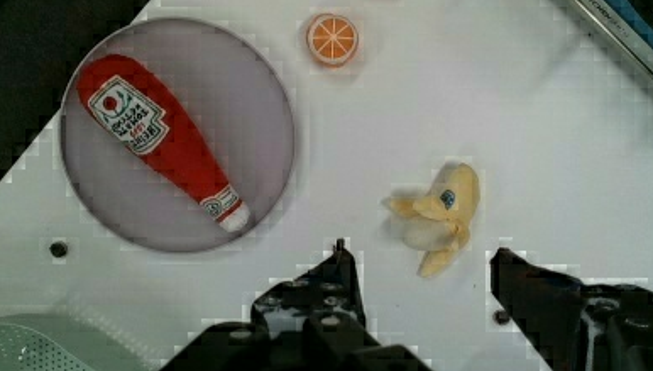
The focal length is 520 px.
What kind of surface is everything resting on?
The things are resting on a smooth white tabletop.

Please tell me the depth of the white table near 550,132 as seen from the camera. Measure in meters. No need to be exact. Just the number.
0.57

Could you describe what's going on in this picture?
A plush-looking red ketchup bottle lies on a round, greyish-purple plate on a white surface. To the right are a small round piece that looks like an orange slice and a partly peeled toy banana. Black gripper fingers reach in from the bottom, and part of a pale green container with holes shows in the lower left corner.

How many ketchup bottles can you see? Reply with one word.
One

